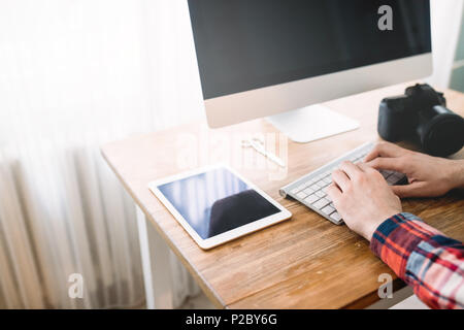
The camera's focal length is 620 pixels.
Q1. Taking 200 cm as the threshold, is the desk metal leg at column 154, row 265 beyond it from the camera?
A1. nope

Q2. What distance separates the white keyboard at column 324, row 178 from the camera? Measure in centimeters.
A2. approx. 121.5 cm

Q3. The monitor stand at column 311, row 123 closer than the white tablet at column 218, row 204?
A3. nope

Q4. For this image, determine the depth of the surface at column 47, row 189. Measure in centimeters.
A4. approx. 159.9 cm

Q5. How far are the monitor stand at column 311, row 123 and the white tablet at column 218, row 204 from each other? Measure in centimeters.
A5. approx. 41.8 cm

